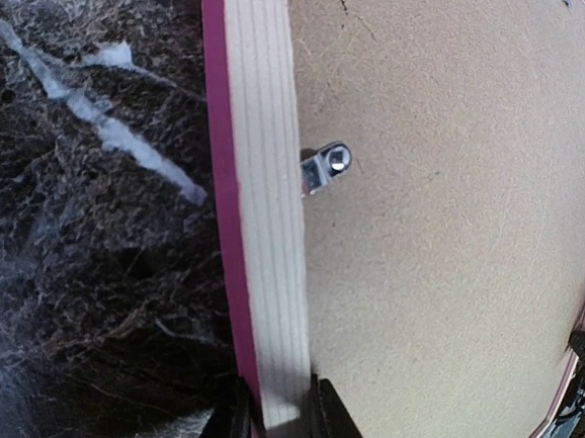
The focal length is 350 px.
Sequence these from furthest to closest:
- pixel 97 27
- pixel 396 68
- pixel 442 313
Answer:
pixel 442 313 → pixel 396 68 → pixel 97 27

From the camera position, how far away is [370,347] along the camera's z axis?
10.3cm

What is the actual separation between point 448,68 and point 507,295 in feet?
0.339

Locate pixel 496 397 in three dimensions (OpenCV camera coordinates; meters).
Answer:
(0.121, 0.104, 0.162)

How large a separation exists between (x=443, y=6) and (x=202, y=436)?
0.137 m

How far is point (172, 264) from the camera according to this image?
0.270 feet

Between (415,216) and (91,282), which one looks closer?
(91,282)

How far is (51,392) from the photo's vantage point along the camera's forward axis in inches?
2.82

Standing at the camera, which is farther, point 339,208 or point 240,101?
point 339,208

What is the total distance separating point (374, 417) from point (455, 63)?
0.128m

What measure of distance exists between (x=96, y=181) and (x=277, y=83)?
4.6 cm

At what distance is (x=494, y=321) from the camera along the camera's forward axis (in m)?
0.135

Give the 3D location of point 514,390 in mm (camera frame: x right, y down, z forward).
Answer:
(145, 111, 175)

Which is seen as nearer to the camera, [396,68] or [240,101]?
[240,101]

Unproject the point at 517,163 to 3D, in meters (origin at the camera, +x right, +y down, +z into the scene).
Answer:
(0.092, -0.022, 0.119)

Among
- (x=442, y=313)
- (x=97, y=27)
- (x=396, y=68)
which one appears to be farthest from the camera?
(x=442, y=313)

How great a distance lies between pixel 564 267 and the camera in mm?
162

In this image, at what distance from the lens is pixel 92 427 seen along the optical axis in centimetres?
7.9

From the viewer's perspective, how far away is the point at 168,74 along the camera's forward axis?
7.3cm

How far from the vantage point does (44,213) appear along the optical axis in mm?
66

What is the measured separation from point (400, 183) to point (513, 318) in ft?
0.365

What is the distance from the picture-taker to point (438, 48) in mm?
93
